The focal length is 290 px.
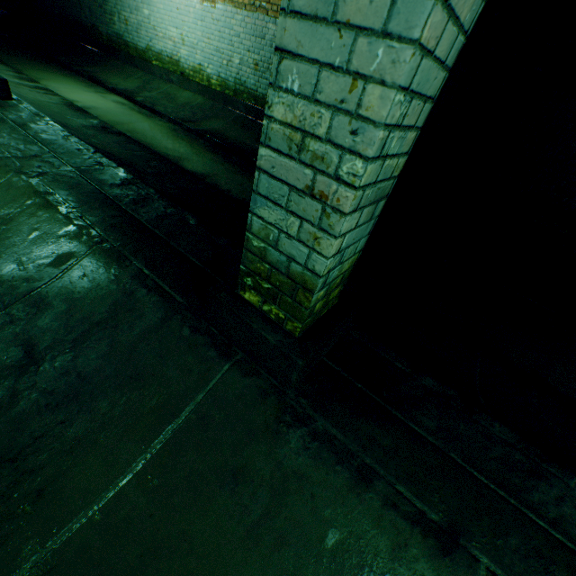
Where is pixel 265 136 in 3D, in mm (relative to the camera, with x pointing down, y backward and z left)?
(-556, -1056, 81)

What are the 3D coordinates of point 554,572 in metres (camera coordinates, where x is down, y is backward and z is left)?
(1.08, -1.09, -1.01)

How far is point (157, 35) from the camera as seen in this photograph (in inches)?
301

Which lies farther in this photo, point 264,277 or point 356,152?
point 264,277

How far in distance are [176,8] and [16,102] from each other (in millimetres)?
5545

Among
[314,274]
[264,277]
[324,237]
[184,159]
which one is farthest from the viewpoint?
[184,159]

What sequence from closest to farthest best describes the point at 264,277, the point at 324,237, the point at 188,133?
the point at 324,237 < the point at 264,277 < the point at 188,133

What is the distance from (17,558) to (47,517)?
12cm

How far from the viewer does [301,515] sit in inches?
44.9

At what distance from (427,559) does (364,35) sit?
5.58 ft

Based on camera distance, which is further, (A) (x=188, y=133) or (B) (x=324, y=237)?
(A) (x=188, y=133)

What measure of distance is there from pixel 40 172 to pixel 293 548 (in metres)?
3.20

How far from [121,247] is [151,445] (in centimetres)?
128

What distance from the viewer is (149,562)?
3.46 ft

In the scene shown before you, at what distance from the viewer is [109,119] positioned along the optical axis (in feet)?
18.4

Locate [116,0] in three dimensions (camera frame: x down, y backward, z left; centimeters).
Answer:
(-801, -802, 478)

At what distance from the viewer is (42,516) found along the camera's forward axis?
3.61 feet

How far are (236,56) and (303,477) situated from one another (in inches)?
320

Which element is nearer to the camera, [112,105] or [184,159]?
[184,159]

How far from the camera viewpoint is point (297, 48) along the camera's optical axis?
2.86ft

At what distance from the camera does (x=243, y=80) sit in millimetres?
6633

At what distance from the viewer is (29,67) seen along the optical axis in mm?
7223

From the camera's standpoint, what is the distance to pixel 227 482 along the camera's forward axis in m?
1.21
